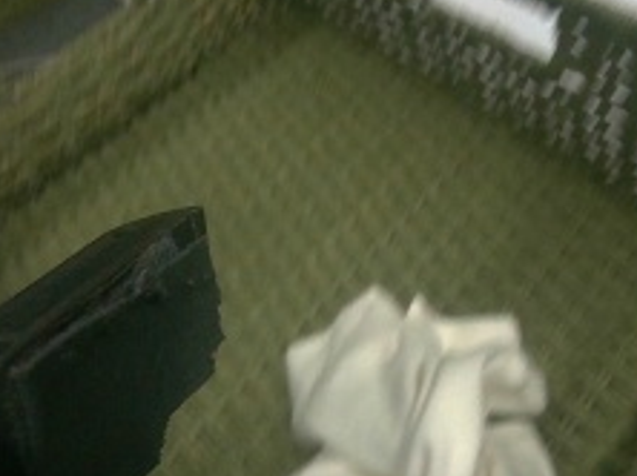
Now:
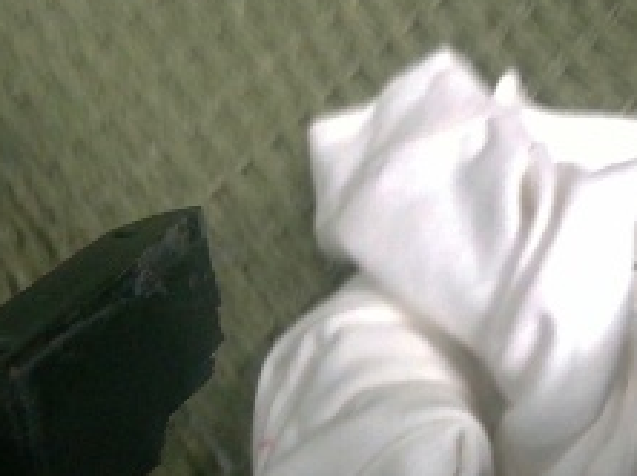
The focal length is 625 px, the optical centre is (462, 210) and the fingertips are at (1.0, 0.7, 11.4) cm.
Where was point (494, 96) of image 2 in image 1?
[407, 314]
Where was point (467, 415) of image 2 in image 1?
out of view
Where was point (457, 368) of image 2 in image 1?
out of view
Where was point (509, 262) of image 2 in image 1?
[408, 417]
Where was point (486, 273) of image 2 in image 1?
[396, 428]
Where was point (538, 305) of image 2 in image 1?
[421, 438]
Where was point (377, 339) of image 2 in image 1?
out of view
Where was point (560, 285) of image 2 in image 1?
[435, 424]
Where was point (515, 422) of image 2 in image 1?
out of view
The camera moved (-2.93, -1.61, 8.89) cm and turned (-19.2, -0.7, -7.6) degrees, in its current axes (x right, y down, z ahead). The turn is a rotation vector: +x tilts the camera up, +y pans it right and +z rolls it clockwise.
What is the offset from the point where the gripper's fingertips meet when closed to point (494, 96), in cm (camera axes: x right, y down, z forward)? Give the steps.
Same point in image 1: (407, 314)
Lens distortion: small
With the camera's turn undone = (407, 314) rotated by (19.2, 0.7, 7.6) degrees = (415, 95)
Shift in x = 415 - 494 = -79 px
Pixels from centre = 415 - 462 = -47 px
Depth = (focal length * move right - pixels from centre * move ahead) / shift = (625 * (-2.93) - (-47) * 8.89) / (-79) = (-1831.25 - (-417.83)) / (-79) = -1413.42 / (-79) = 17.9 cm
Right of the camera = (x - centre x) * depth / focal length = (494 - 462) * 17.9 / 625 = 0.9 cm
Down from the camera = (y - centre y) * depth / focal length = (96 - 210) * 17.9 / 625 = -3.3 cm
Offset = (right, down, depth) - fingertips = (0.9, -3.3, 17.9) - (1.0, 0.7, 11.4) = (-0.1, -4.0, 6.5) cm
Is that point where the fingertips would close? no
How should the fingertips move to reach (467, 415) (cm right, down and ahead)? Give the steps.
Same point in image 1: out of view, so can't triangulate
Depth by eye ~ 12.3 cm
Right of the camera = (x - centre x) * depth / focal length = (467 - 462) * 12.3 / 625 = 0.1 cm
Down from the camera = (y - centre y) * depth / focal length = (415 - 210) * 12.3 / 625 = 4.0 cm
Offset = (right, down, depth) - fingertips = (0.1, 4.0, 12.3) - (1.0, 0.7, 11.4) = (-0.9, 3.3, 0.9) cm
Is that point where the fingertips would close? no
